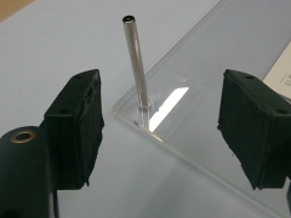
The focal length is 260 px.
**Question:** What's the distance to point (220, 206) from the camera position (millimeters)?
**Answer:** 135 mm

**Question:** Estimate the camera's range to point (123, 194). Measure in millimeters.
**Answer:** 143 mm

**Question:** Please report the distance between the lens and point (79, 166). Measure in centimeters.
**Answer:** 8 cm

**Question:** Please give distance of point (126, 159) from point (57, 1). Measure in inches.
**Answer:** 8 in

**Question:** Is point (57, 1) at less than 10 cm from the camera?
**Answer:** No

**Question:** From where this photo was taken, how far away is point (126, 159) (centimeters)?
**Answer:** 16 cm

